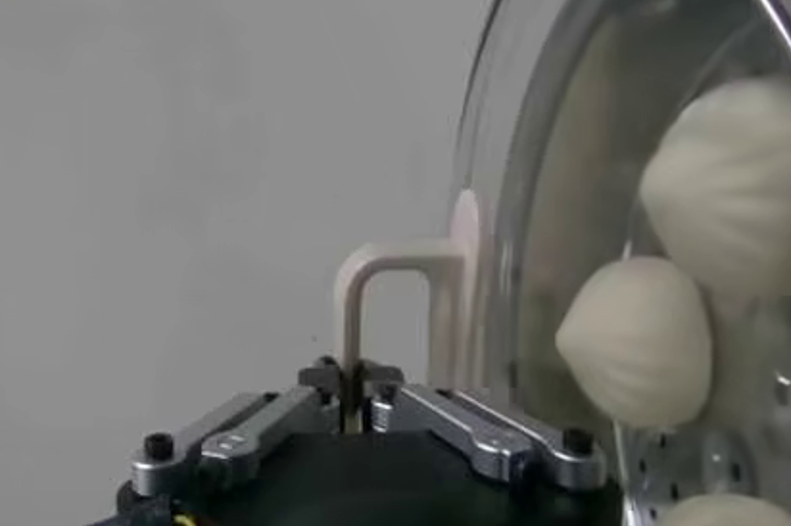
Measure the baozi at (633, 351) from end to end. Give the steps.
Physical span ≈ 7.5 cm
Edges: (633, 258), (633, 425)
Span in pixels = 425 − 258 = 167 px
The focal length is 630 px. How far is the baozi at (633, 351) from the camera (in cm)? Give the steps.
Depth = focal length × physical span ÷ span in pixels = 630 × 7.5 ÷ 167 = 28.3 cm
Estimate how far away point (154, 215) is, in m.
0.568
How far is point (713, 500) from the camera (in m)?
0.228
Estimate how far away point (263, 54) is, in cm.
55.6
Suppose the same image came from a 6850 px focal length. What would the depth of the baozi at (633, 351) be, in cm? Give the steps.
Depth = focal length × physical span ÷ span in pixels = 6850 × 7.5 ÷ 167 = 307.6 cm
